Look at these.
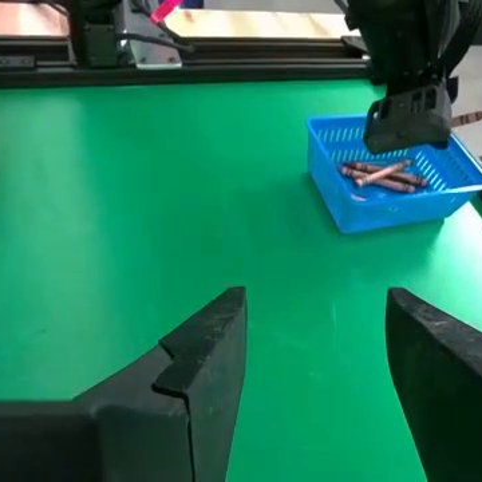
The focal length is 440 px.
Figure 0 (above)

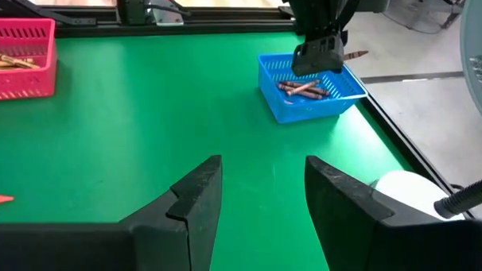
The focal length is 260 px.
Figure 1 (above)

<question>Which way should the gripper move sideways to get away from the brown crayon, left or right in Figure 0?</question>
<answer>left</answer>
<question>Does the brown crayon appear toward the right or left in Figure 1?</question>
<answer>right</answer>
